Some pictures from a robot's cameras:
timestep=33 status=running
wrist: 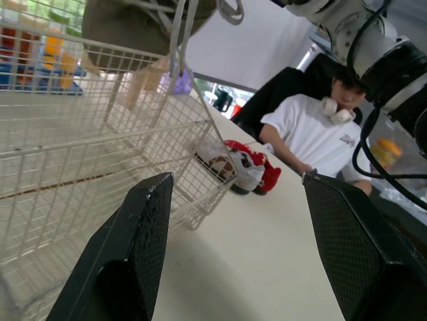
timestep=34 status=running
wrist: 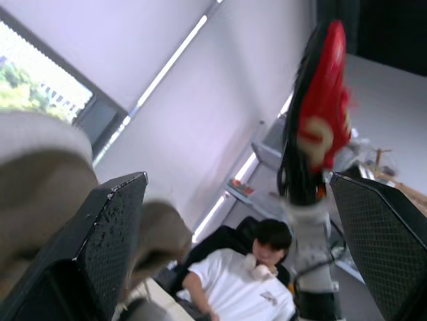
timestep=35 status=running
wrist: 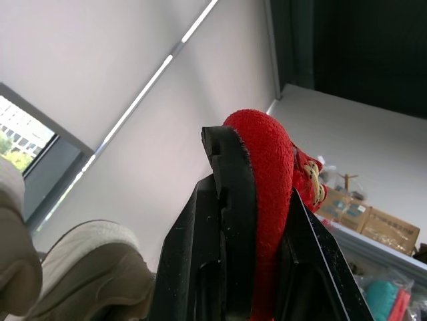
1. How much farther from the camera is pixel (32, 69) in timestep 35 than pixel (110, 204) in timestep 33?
535 mm.
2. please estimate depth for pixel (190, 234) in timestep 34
268 mm.
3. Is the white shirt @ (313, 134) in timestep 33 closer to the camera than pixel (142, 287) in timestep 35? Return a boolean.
False
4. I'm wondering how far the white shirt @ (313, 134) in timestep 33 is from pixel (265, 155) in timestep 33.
739 mm.
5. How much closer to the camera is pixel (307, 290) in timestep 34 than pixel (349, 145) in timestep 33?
834 mm.
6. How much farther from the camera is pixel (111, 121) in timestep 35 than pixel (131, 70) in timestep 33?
834 mm.
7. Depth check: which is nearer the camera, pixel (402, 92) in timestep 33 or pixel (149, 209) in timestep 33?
Pixel (149, 209) in timestep 33.
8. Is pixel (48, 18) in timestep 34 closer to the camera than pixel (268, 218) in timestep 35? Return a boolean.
False
